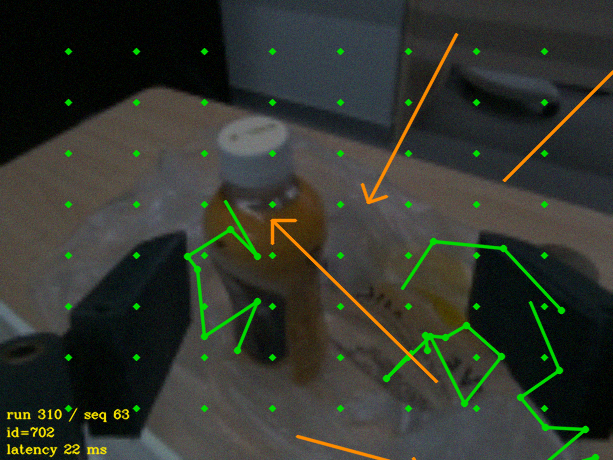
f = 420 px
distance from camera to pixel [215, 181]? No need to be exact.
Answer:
About 28cm
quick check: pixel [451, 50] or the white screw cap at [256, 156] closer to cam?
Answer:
The white screw cap at [256, 156]
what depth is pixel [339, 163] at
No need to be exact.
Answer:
About 29cm
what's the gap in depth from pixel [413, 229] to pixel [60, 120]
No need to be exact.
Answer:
About 105cm
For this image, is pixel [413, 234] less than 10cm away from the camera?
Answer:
No
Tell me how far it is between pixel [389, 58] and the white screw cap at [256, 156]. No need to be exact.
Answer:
About 132cm
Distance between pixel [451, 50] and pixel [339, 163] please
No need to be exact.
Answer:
About 118cm
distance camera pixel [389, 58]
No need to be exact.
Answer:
About 134cm
